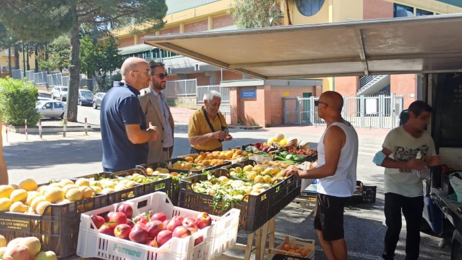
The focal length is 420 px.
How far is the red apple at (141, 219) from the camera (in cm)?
271.5
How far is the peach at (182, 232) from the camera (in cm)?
242.6
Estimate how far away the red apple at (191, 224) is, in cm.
263.3
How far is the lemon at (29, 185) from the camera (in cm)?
306.2
